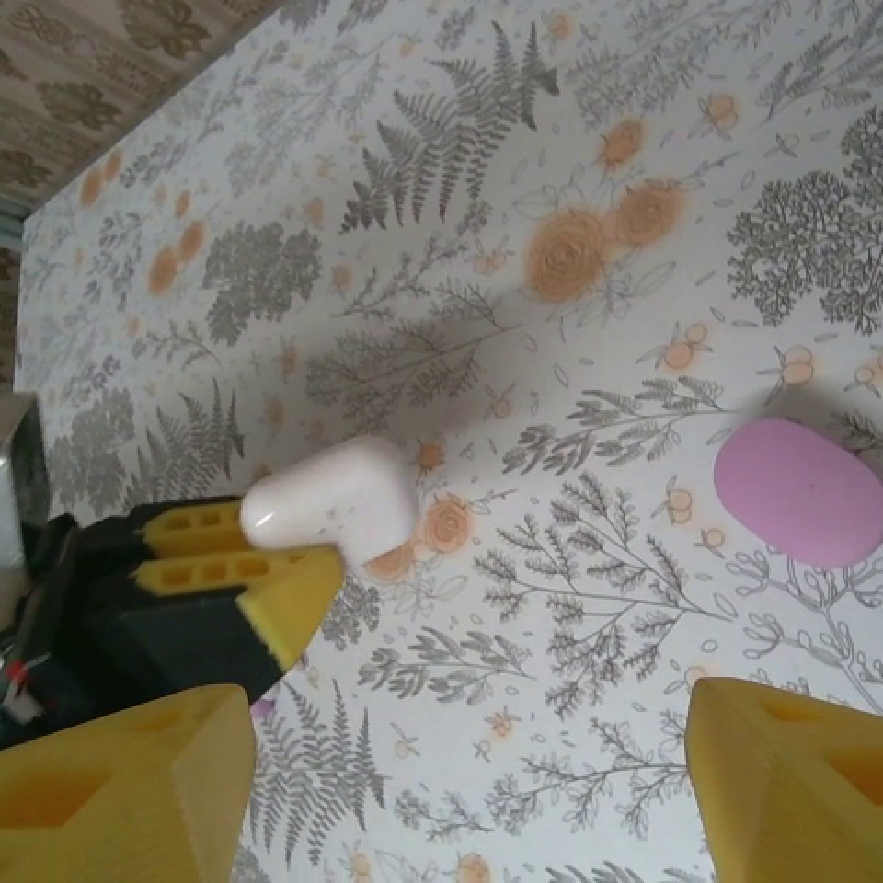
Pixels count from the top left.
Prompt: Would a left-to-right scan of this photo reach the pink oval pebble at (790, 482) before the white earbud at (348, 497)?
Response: No

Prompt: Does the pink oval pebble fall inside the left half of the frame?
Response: No

